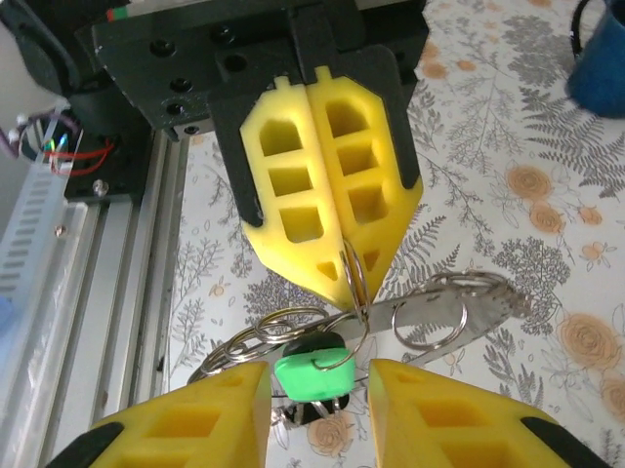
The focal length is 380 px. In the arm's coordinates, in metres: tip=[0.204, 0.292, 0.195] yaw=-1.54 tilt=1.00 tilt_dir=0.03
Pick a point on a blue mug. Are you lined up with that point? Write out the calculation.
Blue mug: pixel (596, 87)
Where the gripper would land if lowered vertically: (319, 391)
Offset right in the picture ≈ 0.282 m
Offset up in the picture ≈ 0.301 m
Picture right, in the arm's axes = (cos(yaw), sin(yaw)) = (cos(-1.54), sin(-1.54)) = (0.031, -1.000)
Picture up, in the arm's axes = (-sin(yaw), cos(yaw)) = (1.000, 0.031)
Move = offset right × picture right + offset up × picture up = 0.282 × (0.031, -1.000) + 0.301 × (1.000, 0.031) = (0.310, -0.273) m
New position = tip + move = (0.204, 0.292) + (0.310, -0.273) = (0.514, 0.019) m
Distance to move = √(0.310² + (-0.273)²) = 0.413 m
Lined up (within 0.02 m)? 0.413 ≥ 0.02, so no
